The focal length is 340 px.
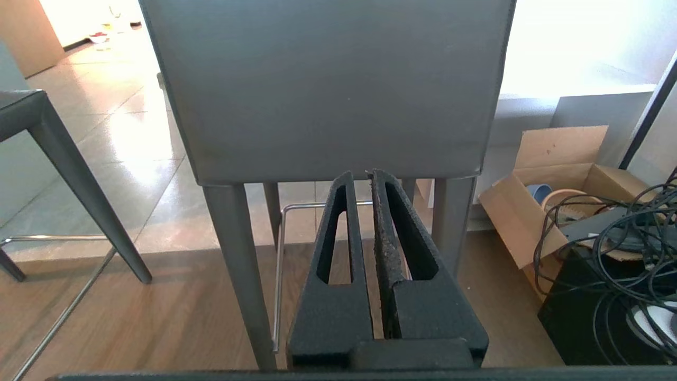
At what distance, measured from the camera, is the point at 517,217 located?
874mm

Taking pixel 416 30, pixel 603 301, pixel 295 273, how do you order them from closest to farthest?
pixel 416 30 → pixel 603 301 → pixel 295 273

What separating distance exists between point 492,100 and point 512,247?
1.885 ft

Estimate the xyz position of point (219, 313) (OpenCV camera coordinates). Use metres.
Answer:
(-0.324, 0.309, 0.888)

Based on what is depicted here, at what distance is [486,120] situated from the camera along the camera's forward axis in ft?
1.290

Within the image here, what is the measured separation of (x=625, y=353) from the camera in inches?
22.56

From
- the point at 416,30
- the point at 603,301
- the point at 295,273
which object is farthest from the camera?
the point at 295,273

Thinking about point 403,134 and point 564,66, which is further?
point 564,66

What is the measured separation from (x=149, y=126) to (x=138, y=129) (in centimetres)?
5.9

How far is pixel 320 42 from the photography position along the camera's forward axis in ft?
1.099

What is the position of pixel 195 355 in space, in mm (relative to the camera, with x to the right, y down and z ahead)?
(-349, 379, 798)

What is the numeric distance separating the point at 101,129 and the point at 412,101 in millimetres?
1977

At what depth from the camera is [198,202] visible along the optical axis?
1266mm

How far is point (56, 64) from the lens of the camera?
9.090 ft

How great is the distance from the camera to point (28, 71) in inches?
99.20

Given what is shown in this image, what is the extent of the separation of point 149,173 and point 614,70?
168.1 centimetres

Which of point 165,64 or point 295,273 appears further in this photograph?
point 295,273

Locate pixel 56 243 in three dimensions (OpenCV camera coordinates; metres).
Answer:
(-0.943, 0.159, 1.100)

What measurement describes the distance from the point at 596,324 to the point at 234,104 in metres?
0.718

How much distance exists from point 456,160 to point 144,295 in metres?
0.920

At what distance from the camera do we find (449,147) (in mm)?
409

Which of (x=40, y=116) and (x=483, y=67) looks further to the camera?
(x=40, y=116)

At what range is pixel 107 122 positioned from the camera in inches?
73.12
